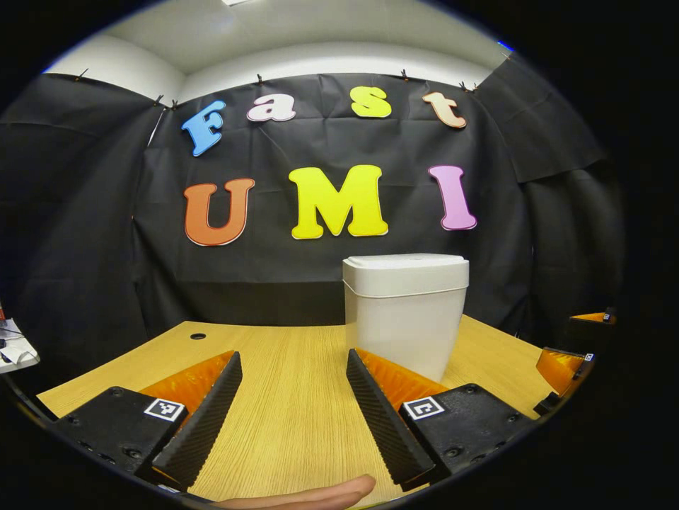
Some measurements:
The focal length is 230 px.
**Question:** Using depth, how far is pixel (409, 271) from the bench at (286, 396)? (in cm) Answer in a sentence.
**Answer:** The direct distance between pixel (409, 271) and the bench at (286, 396) works out to 31.4cm.

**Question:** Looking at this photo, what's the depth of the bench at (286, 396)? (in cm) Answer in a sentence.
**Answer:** From the lens, the bench at (286, 396) is about 31.8cm away.

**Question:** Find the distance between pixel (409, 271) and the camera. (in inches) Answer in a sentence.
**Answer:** Pixel (409, 271) lies at roughly 10.9in from the camera.

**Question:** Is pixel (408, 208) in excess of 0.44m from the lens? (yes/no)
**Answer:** Yes

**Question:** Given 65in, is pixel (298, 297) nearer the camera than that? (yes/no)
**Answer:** Yes

